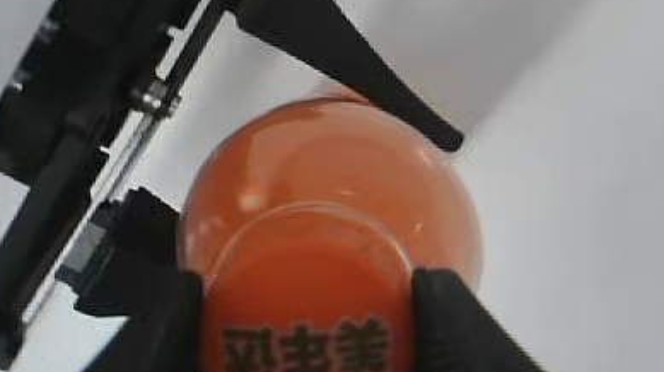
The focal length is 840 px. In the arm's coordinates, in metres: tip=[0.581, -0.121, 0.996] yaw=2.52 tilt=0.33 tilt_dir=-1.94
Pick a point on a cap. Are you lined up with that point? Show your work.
Cap: pixel (304, 355)
Going straight down, the gripper lands at: (309, 336)
Gap right in the picture ≈ 0.000 m
Gap up in the picture ≈ 0.000 m
Picture right, in the arm's axes = (cos(yaw), sin(yaw)) = (cos(2.52), sin(2.52)) = (-0.813, 0.582)
Picture up, in the arm's axes = (-sin(yaw), cos(yaw)) = (-0.582, -0.813)
Move = gap right × picture right + gap up × picture up = 0.000 × (-0.813, 0.582) + 0.000 × (-0.582, -0.813) = (0.000, 0.000) m
Target = tip + move = (0.581, -0.121) + (0.000, 0.000) = (0.581, -0.121) m
Length of the move = √(0.000² + 0.000²) = 0.000 m
Lined up (within 0.02 m)? 0.000 < 0.02, so yes
